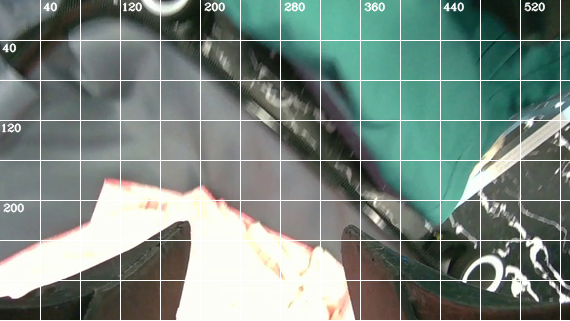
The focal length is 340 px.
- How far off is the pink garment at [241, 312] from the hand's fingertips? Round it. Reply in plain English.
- I estimate 20 cm.
